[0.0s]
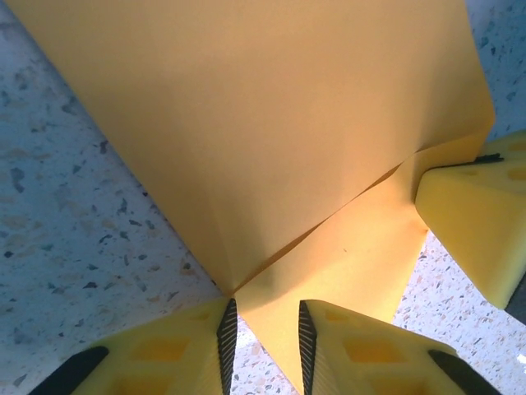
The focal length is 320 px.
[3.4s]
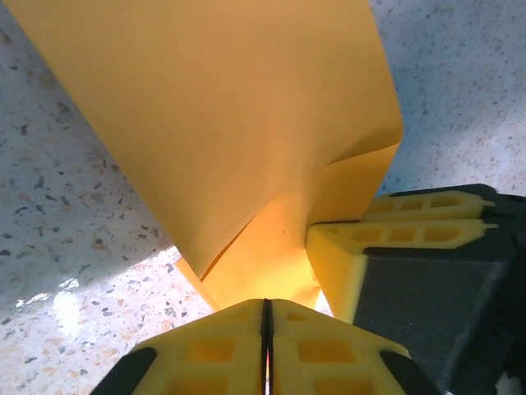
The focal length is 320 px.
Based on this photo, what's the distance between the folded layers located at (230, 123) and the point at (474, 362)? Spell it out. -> four inches
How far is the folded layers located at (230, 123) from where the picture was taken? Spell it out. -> four inches
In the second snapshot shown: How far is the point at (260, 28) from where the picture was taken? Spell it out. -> four inches
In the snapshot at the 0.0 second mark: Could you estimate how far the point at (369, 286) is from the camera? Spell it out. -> five inches
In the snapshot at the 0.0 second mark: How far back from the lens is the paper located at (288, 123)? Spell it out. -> three inches
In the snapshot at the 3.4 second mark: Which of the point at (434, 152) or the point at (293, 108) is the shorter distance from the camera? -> the point at (293, 108)
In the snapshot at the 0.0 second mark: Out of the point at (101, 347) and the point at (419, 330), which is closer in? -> the point at (101, 347)
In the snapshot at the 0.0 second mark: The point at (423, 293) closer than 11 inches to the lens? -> yes
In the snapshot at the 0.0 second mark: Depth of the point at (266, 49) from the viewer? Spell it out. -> three inches
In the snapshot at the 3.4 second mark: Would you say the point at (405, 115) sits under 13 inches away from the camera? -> yes
